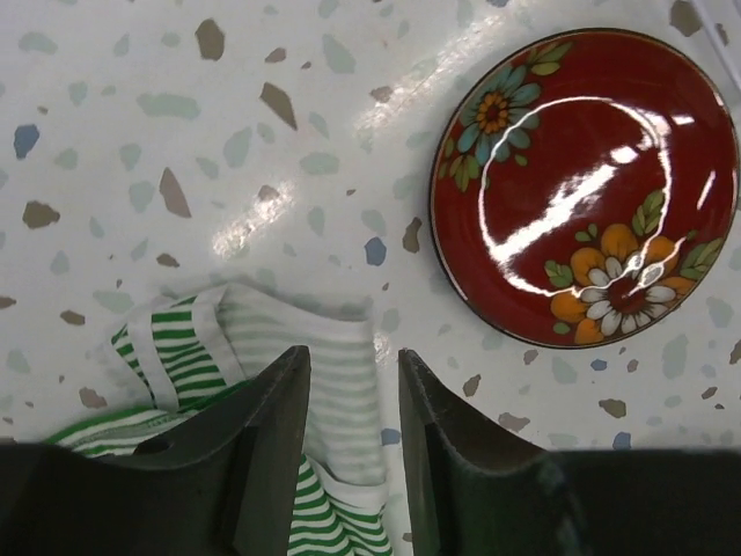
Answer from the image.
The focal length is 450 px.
Counting pixel columns from the left edge, does the green-white striped cloth at x=189, y=350 come after the middle column?
Answer:
No.
To find the dark red flowered plate at x=582, y=196 in a copy of this photo flipped top-to-bottom, should you look on the left or right?
Answer:
Right.
